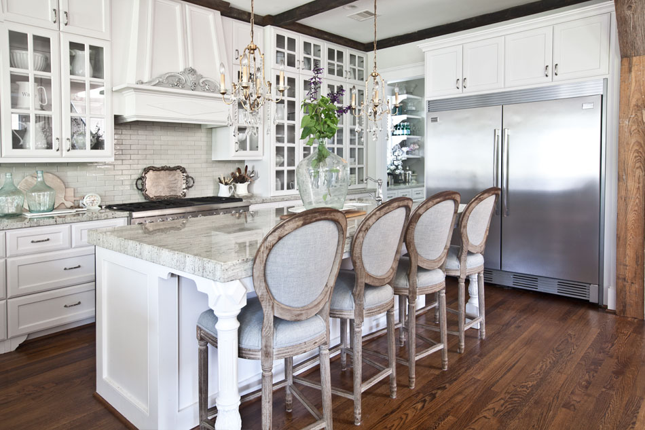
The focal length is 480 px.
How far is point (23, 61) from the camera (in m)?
3.37
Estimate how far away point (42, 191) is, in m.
3.49
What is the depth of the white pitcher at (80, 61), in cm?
365.2
